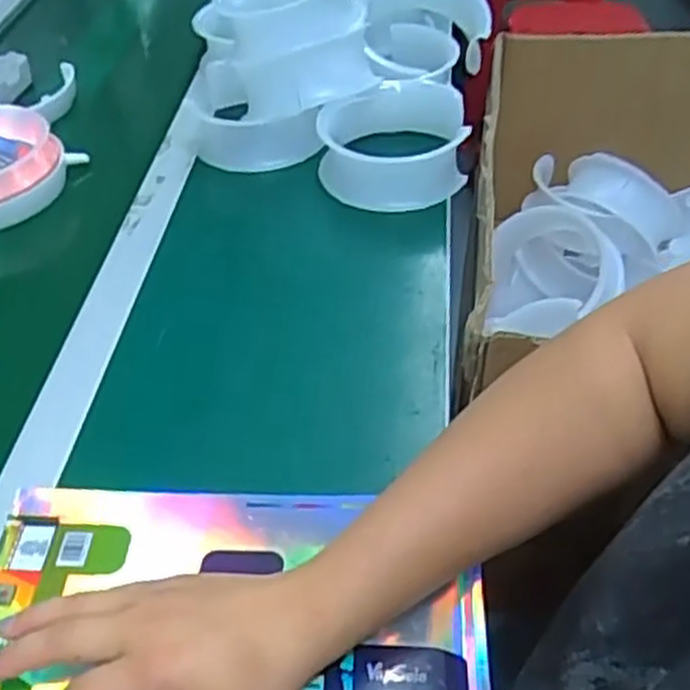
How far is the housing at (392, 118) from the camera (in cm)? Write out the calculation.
Edge pixels: (317, 132), (470, 132)
Physical size ≈ 13.8 cm
Apparent size = 470 - 317 = 153 px
Focal length ≈ 800 px
Depth = focal length * physical size / apparent size = 800 * 13.8 / 153 = 72.2 cm
